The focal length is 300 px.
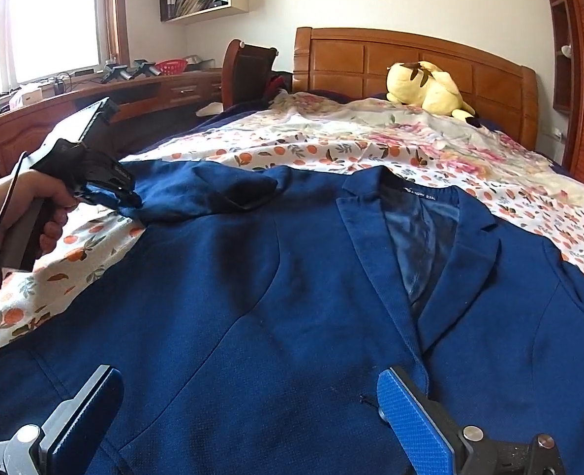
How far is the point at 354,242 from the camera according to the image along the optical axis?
0.290 meters

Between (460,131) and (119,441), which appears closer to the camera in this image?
(119,441)

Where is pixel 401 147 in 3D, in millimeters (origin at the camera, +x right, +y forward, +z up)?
(238, 606, 197)

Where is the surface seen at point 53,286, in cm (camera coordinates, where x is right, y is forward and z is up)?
(-22.0, 21.5, -3.8)

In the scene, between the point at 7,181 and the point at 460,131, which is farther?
the point at 460,131

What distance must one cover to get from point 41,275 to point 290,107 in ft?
3.858

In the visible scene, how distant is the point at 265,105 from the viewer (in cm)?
129.3

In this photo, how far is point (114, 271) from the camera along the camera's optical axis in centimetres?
21.8

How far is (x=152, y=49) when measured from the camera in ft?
5.098

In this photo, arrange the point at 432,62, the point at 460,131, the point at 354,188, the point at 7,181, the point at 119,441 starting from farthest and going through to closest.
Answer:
the point at 432,62 → the point at 460,131 → the point at 354,188 → the point at 7,181 → the point at 119,441

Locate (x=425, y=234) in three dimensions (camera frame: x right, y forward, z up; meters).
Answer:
(0.148, 0.314, 0.007)

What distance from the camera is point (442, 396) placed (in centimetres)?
13.9

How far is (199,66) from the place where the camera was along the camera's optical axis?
1.831 m

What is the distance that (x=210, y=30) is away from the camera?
1.725m

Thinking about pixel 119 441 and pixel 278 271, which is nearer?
pixel 119 441

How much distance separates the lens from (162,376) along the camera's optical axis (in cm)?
13.7

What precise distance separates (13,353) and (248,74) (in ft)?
4.303

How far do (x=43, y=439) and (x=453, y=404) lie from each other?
0.609ft

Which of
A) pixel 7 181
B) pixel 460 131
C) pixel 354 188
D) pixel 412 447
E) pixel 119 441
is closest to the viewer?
pixel 412 447

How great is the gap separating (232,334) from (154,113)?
1.490 meters

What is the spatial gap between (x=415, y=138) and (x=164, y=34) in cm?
175.6

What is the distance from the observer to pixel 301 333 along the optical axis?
0.570 ft

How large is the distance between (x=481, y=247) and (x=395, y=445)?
0.843ft
